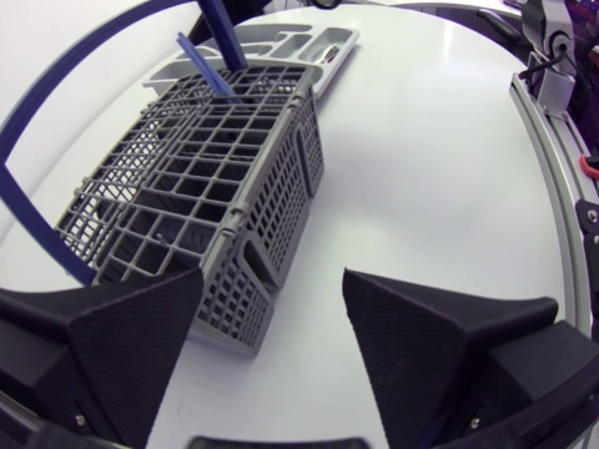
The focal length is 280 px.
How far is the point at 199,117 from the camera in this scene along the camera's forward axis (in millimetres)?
188

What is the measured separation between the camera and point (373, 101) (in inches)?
14.38

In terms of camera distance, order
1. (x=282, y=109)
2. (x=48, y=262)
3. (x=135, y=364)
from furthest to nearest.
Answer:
(x=48, y=262) → (x=282, y=109) → (x=135, y=364)

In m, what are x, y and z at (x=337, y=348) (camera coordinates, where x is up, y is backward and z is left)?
(-0.095, -0.201, -0.030)

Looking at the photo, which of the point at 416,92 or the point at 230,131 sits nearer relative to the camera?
the point at 230,131

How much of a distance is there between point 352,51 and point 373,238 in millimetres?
416

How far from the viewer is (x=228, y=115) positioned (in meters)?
0.182

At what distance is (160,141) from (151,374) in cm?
16.9

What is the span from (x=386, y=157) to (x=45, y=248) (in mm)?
314

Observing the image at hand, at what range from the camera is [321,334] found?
0.209 m

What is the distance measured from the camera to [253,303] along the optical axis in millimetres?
186

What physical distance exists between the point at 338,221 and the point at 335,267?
47 millimetres

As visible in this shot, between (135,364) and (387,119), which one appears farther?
(387,119)

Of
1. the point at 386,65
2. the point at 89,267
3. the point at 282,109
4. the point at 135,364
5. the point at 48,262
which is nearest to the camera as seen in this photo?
the point at 135,364

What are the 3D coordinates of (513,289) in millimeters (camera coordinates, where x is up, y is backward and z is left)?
(-62, -195, -191)

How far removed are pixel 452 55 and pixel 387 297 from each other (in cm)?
57.7

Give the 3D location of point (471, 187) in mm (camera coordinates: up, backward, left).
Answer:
(35, -261, -184)

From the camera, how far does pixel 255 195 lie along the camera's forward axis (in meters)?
0.150

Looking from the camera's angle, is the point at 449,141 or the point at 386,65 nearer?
the point at 449,141

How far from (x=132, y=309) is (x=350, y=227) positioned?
22.2cm

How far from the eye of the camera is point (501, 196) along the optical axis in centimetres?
24.8

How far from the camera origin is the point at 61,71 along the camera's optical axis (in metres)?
0.080

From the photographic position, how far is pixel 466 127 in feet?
1.023
